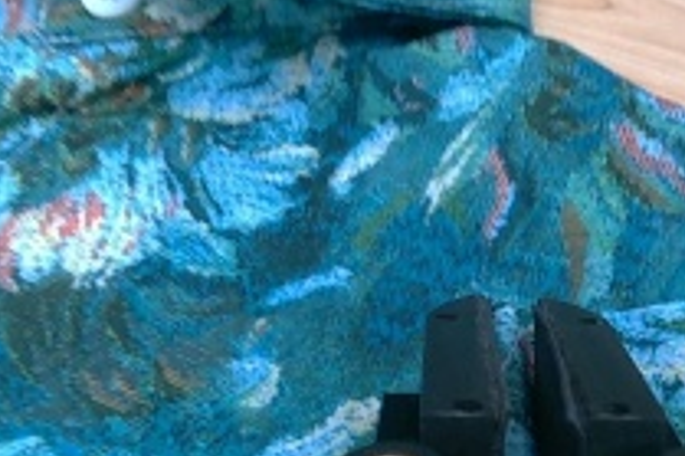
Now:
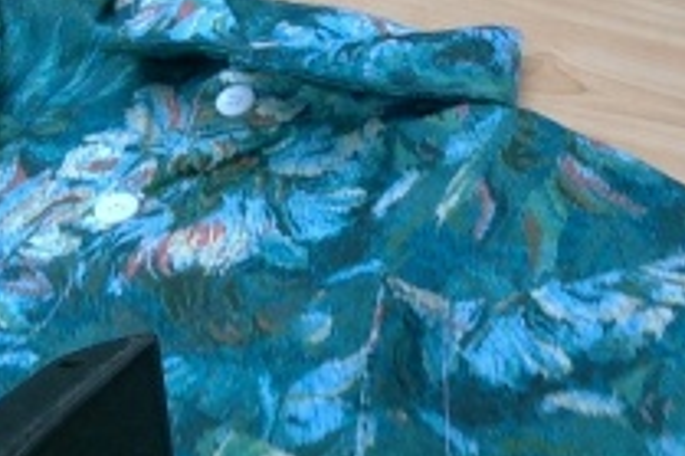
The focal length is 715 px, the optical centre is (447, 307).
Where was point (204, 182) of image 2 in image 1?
[67, 125]
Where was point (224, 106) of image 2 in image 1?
[94, 0]
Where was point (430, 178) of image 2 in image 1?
[417, 139]
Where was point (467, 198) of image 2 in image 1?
[472, 174]
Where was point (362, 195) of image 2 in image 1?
[312, 156]
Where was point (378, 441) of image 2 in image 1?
out of view
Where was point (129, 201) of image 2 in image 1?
out of view
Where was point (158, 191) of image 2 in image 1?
out of view
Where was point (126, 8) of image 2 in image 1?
out of view
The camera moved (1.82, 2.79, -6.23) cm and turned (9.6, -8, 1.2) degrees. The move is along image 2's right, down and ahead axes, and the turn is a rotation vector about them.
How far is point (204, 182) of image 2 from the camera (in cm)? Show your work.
Match in image 1: (67, 125)
Lens distortion: small
Without the rotation = (67, 125) rotated by (-9.6, 8, -1.2) degrees = (193, 262)
Disparity in y = 262 - 182 = 80 px
Pixels from centre = 262 - 307 = -45 px
Depth = (focal length * move down - pixels from centre * move ahead) / disparity = (715 * 2.79 - (-45) * (-6.23)) / 80 = (1994.85 - 280.35) / 80 = 1714.5 / 80 = 21.4 cm
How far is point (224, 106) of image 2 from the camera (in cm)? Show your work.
Match in image 1: (94, 0)
Lens distortion: small
Without the rotation = (94, 0) rotated by (-9.6, 8, -1.2) degrees = (221, 152)
Disparity in y = 152 - 106 = 46 px
Pixels from centre = 152 - 307 = -155 px
Depth = (focal length * move down - pixels from centre * move ahead) / disparity = (715 * 2.79 - (-155) * (-6.23)) / 46 = (1994.85 - 965.65) / 46 = 1029.2 / 46 = 22.4 cm
